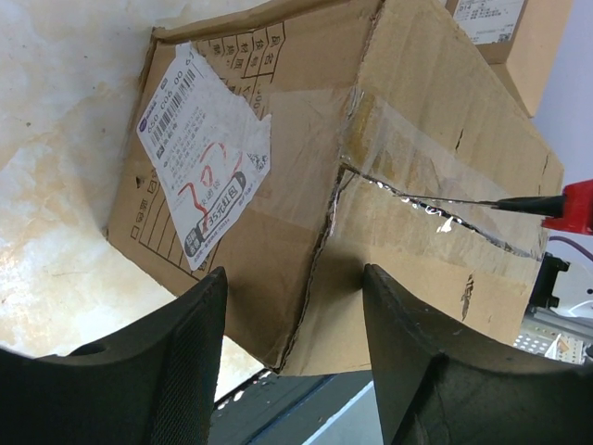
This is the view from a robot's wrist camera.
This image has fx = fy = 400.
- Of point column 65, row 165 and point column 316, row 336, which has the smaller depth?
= point column 316, row 336
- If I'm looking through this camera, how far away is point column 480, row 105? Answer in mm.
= 183
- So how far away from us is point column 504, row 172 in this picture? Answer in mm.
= 217
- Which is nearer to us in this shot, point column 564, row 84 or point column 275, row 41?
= point column 275, row 41
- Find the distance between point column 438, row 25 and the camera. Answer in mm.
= 149
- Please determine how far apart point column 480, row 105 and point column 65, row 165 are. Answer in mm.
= 231
